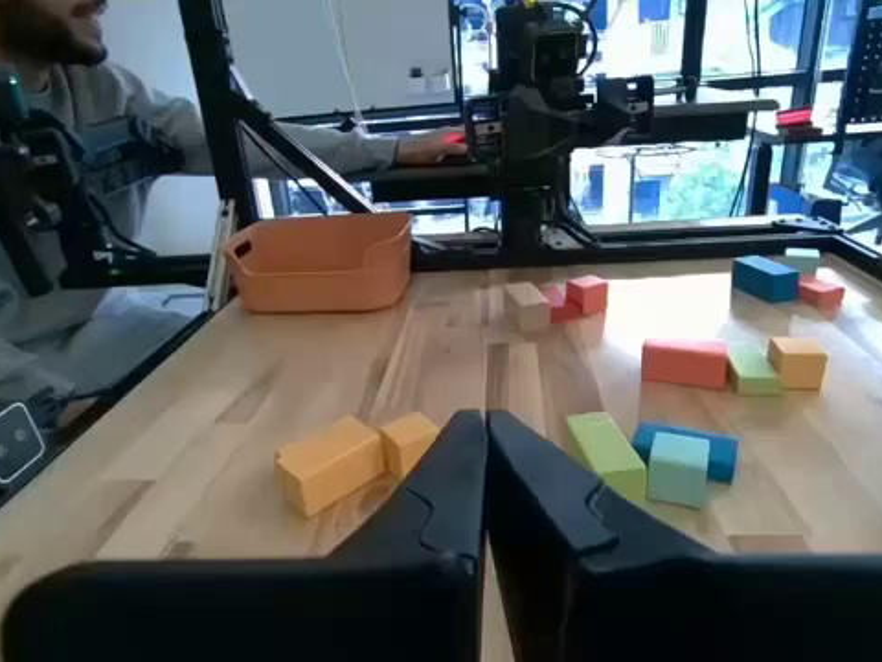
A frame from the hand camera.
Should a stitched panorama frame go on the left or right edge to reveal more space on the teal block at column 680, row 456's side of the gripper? Right
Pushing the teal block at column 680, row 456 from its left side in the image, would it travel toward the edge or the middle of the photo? The edge
